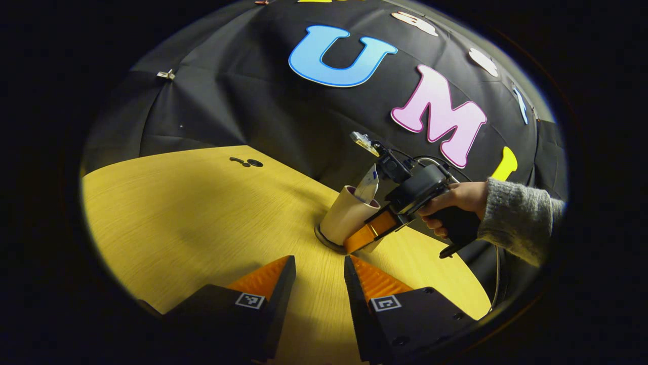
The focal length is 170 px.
the round wooden coaster at pixel (323, 239) z distance from camera (cm): 28.4
the surface at (290, 105) z distance from camera (cm): 46.3
which nearer the surface at (371, 186) or the surface at (327, 169): surface at (371, 186)
